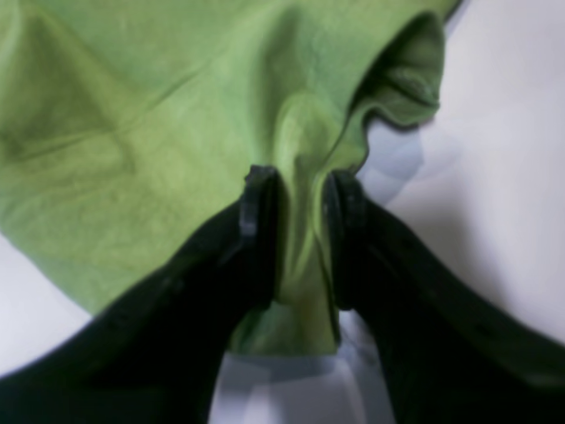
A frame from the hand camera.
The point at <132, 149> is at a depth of 135 mm.
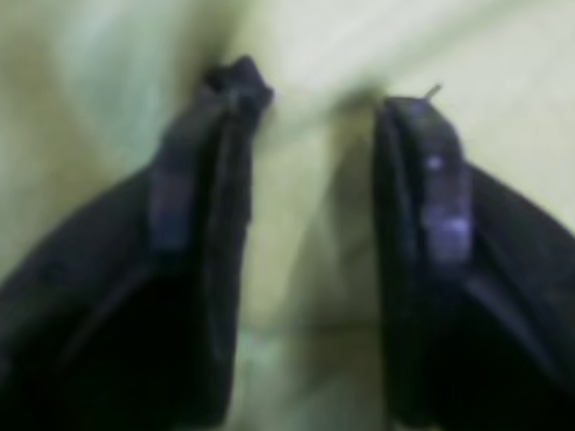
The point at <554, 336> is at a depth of 70 mm.
